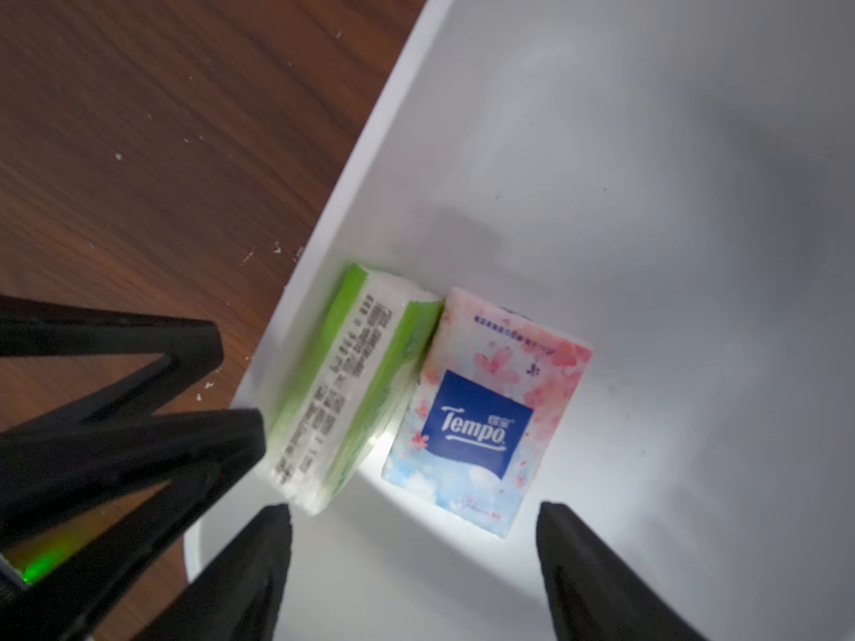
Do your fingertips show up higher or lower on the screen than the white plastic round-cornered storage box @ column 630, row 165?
lower
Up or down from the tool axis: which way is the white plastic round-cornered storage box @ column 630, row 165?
up
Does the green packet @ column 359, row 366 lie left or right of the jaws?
left
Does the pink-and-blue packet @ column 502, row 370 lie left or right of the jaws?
right
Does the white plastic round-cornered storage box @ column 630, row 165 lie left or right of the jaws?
right
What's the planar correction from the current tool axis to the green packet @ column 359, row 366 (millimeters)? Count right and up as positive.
[-16, 24]
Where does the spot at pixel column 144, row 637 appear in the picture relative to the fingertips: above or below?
below
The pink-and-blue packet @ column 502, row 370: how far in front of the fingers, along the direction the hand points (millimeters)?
50
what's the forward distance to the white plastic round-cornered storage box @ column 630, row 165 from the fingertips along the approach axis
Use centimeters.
8.9
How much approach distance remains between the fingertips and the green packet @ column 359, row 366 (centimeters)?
3.6
